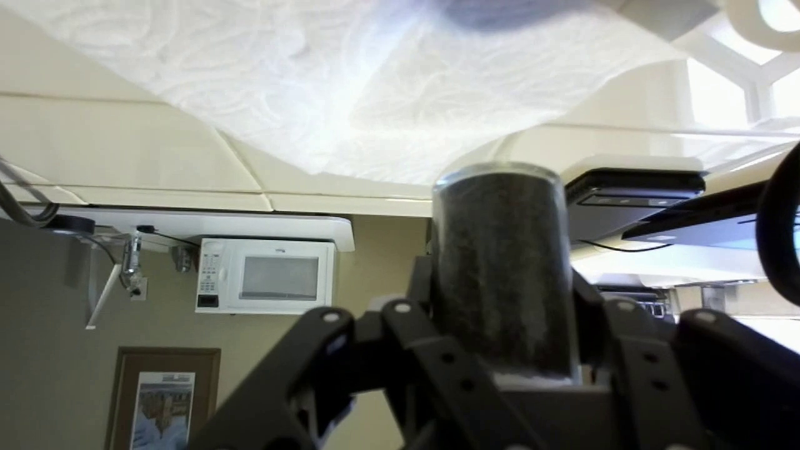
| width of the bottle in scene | 4.1 cm |
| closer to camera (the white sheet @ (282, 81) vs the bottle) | the bottle |
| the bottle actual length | 5.8 cm |
